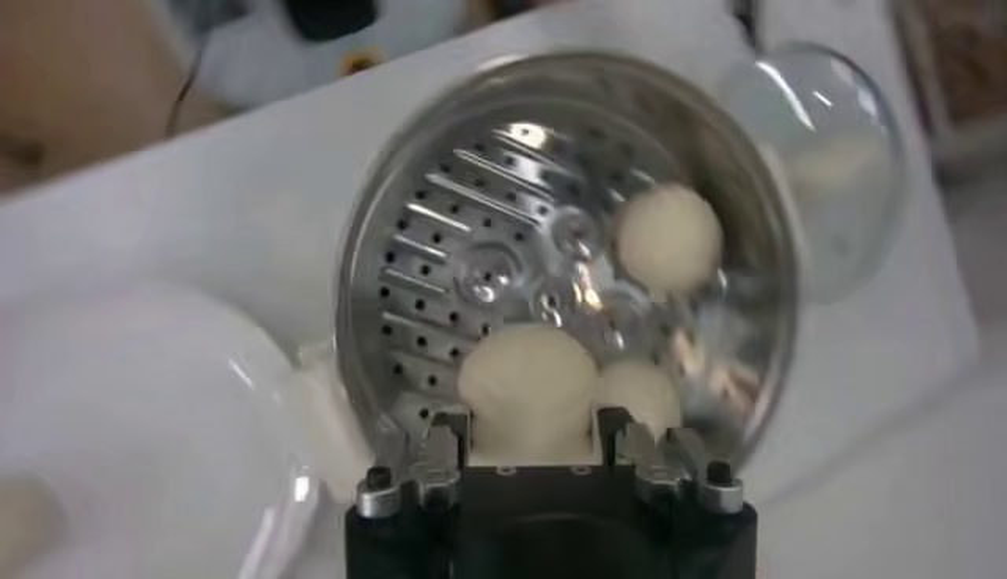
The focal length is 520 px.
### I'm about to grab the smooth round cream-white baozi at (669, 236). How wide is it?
Roughly 2.9 inches.

